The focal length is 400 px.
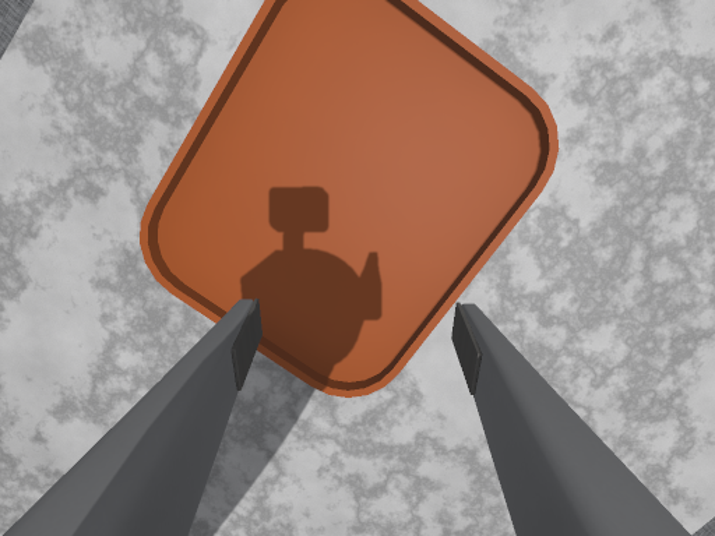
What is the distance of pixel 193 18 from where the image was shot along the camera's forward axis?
0.312 meters

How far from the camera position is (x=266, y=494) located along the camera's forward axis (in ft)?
1.284

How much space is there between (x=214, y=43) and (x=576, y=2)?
0.904 ft

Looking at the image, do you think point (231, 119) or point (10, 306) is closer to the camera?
point (231, 119)

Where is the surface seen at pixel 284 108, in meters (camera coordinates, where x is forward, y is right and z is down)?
(0.319, -0.058, -0.127)

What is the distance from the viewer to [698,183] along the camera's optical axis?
31.9 cm

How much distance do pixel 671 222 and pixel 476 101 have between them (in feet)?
0.611

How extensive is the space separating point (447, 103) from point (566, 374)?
252mm

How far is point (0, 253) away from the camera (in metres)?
0.356

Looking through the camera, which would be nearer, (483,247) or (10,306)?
(483,247)

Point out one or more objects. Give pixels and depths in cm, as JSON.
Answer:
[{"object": "tray", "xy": [348, 184], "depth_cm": 32.8}]

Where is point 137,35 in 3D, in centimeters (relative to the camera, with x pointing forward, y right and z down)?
(31.6, -17.3, -18.3)

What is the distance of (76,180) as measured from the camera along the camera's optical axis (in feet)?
1.118

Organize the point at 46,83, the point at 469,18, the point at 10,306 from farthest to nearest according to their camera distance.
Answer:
1. the point at 10,306
2. the point at 46,83
3. the point at 469,18

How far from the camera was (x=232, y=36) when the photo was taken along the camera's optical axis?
1.029ft

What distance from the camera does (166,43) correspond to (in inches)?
12.47

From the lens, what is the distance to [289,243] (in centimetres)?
34.0

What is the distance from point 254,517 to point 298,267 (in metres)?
0.257
